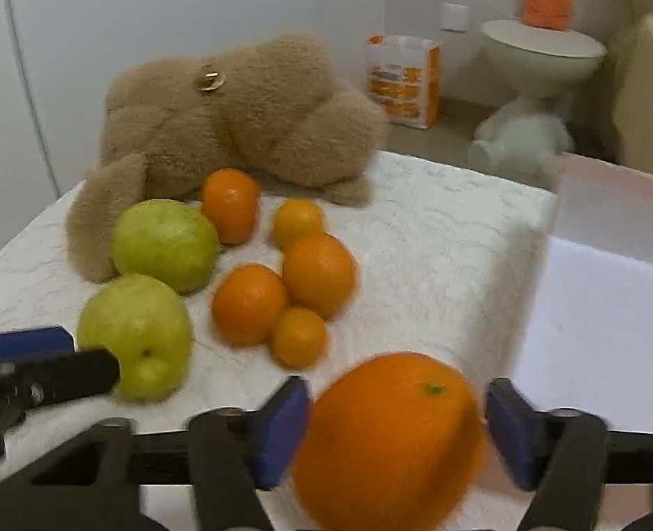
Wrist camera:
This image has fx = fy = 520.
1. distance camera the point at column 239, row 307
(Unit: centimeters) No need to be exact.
27 cm.
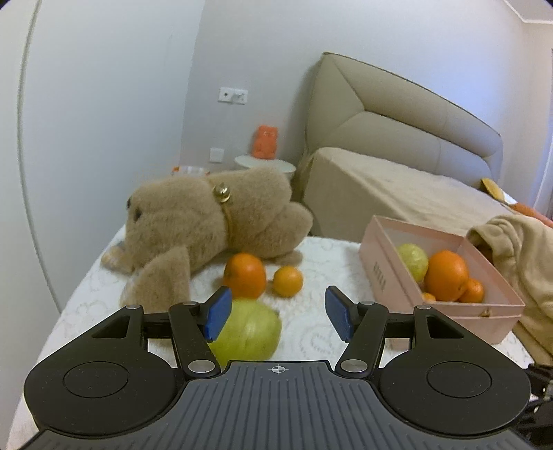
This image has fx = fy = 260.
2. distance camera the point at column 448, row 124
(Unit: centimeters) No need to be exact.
137 cm.
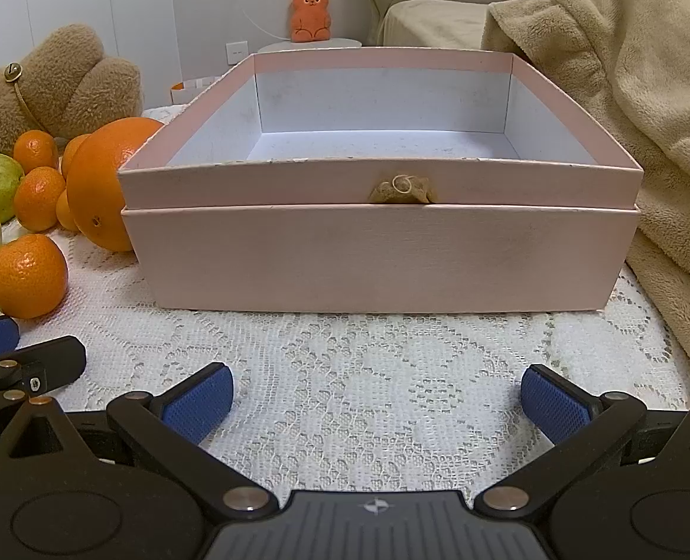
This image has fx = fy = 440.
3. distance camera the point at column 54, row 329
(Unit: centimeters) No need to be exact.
18 cm.
